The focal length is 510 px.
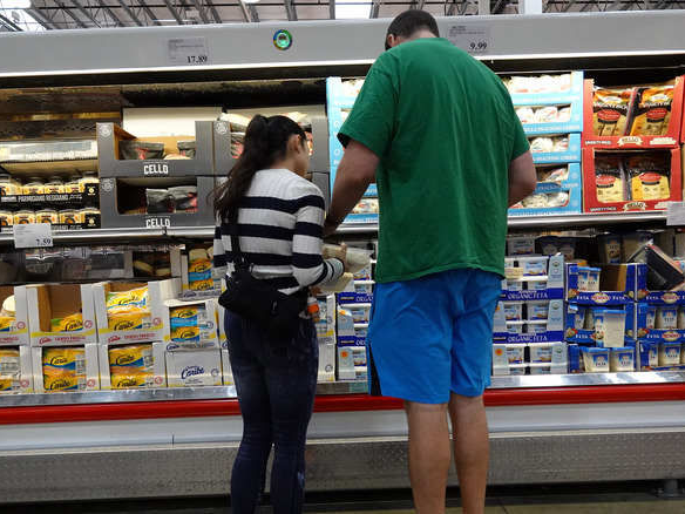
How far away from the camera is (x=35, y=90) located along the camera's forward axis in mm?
2494

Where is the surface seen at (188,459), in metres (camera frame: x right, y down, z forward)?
(-0.64, 0.84, 2.09)

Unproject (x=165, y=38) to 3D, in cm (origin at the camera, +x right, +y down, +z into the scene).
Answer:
(-75, -93, 216)

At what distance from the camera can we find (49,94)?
256 cm

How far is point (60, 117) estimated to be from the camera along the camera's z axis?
2791 mm

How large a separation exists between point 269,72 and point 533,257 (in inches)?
60.2

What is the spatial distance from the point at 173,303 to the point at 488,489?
5.41 ft

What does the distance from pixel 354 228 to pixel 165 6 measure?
11845 mm

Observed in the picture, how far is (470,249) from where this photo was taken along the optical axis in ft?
4.46

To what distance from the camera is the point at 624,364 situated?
2.35 metres

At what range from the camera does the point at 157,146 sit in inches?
95.7

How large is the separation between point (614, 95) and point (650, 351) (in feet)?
3.98

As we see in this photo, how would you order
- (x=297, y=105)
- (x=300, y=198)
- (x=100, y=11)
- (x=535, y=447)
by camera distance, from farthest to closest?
(x=100, y=11), (x=297, y=105), (x=535, y=447), (x=300, y=198)

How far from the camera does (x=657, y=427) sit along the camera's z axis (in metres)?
2.20

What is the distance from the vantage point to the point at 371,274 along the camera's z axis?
2.38 m

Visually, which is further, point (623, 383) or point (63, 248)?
point (63, 248)

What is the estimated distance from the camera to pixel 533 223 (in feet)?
7.48

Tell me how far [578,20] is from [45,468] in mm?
2928

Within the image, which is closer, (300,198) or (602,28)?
(300,198)

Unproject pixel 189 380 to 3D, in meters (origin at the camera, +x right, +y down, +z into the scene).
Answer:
(-0.70, 0.56, 2.31)

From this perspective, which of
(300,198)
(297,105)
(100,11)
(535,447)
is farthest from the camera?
(100,11)

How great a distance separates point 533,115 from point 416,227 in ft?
4.50

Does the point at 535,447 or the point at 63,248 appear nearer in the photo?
the point at 535,447
